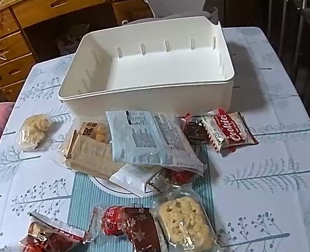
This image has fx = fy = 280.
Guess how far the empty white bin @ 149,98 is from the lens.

485 millimeters or so.

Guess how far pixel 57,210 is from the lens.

437 millimeters or so.

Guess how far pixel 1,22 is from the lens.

1253 millimeters or so.

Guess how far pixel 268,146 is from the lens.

452 millimeters or so.

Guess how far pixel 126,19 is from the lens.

1350 millimeters or so.

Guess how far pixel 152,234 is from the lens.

360 millimeters or so.

